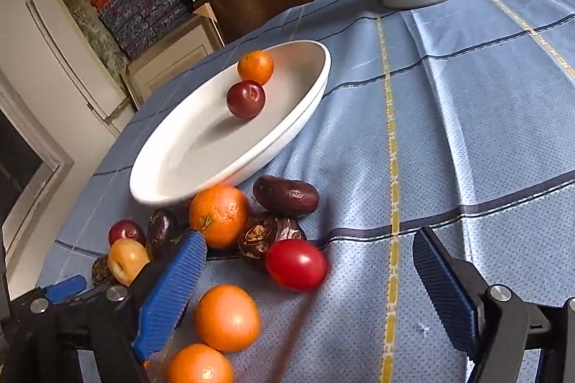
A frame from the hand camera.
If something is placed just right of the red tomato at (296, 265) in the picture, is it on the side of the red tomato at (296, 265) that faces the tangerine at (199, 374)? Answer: No.
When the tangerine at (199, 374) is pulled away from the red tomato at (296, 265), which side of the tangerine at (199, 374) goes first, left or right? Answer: Left.
